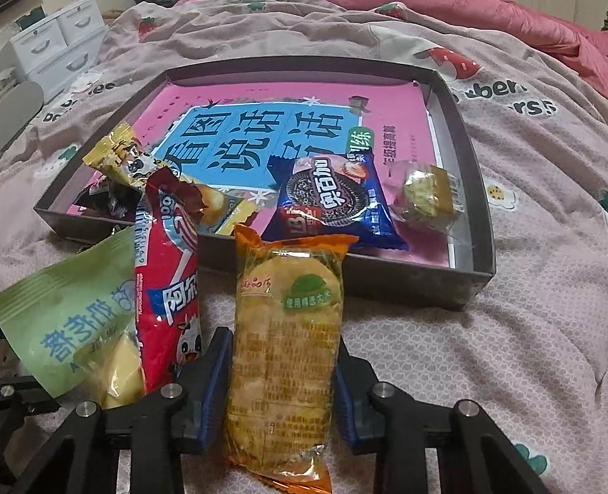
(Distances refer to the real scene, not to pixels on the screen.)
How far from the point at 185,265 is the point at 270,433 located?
6.9 centimetres

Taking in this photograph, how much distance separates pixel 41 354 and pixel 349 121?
0.813ft

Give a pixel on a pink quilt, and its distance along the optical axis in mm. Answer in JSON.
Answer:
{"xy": [519, 331], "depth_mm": 107}

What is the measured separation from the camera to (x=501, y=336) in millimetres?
112

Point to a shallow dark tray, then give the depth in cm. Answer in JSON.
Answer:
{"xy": [479, 194], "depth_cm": 13.4}

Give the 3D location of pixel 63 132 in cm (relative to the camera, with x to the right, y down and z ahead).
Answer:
(-31.2, -15.9, 26.5)

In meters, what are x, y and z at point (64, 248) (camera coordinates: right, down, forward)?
(-0.184, -0.001, 0.168)

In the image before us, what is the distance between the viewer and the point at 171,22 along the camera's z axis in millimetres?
442

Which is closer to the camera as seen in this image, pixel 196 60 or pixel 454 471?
pixel 454 471

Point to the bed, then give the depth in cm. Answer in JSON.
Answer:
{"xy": [495, 345], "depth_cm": 11.0}

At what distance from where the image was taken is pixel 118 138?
0.499ft

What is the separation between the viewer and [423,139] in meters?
0.20

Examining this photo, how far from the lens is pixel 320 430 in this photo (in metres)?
0.09

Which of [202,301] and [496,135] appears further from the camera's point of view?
[496,135]

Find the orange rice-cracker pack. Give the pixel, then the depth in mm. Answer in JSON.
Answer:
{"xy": [287, 345], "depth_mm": 91}

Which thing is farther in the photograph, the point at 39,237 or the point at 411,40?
the point at 411,40

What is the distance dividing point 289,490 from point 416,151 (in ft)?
0.70

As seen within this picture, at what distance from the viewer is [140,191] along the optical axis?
141mm

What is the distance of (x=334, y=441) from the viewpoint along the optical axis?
0.323 ft

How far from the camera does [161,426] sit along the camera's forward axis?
2.23 inches

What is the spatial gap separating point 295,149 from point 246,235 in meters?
0.12
